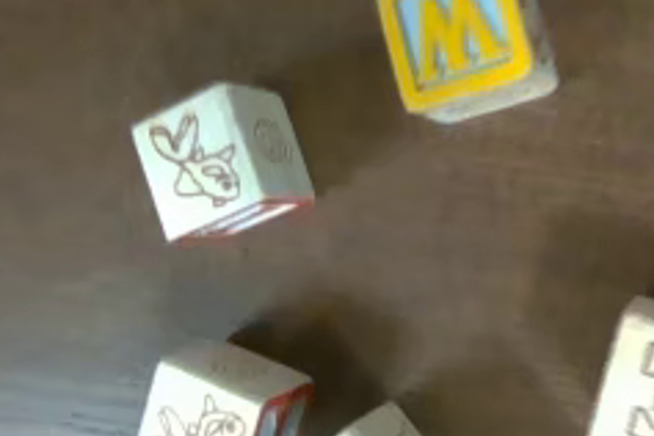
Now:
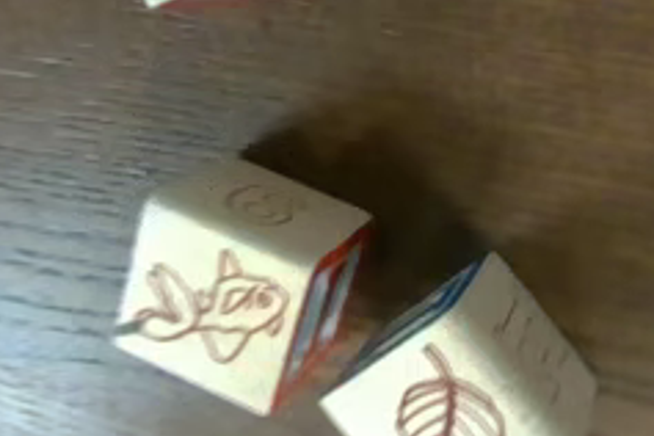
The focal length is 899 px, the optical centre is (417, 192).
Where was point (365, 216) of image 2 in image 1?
[307, 378]
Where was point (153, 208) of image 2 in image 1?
[162, 369]
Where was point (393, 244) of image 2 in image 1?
[326, 398]
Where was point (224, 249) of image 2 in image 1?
[207, 394]
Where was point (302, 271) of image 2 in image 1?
[255, 407]
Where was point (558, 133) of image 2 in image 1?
[431, 319]
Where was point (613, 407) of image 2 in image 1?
out of view
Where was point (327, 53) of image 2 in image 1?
[284, 271]
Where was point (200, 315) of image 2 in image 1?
out of view
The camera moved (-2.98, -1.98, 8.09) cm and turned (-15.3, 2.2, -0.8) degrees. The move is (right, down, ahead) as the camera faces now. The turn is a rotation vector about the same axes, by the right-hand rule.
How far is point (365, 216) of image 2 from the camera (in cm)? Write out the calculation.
Same point in image 1: (307, 378)
Lens distortion: small
Corrected for the turn = (307, 378) rotated by (15.3, -2.2, 0.8) degrees = (273, 134)
Disparity in x = 273 - 365 = -92 px
Pixels from centre = 273 - 417 = -144 px
Depth = (focal length * move right - pixels from centre * move ahead) / disparity = (899 * (-2.98) - (-144) * 8.09) / (-92) = (-2679.02 - (-1164.96)) / (-92) = -1514.06 / (-92) = 16.5 cm
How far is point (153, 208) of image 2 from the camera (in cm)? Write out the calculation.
Same point in image 1: (162, 369)
Lens distortion: small
Corrected for the turn = (162, 369) rotated by (15.3, -2.2, 0.8) degrees = (128, 123)
Disparity in y = 123 - 208 = -85 px
Pixels from centre = 123 - 192 = -69 px
Depth = (focal length * move down - pixels from centre * move ahead) / disparity = (899 * (-1.98) - (-69) * 8.09) / (-85) = (-1780.02 - (-558.21)) / (-85) = -1221.81 / (-85) = 14.4 cm
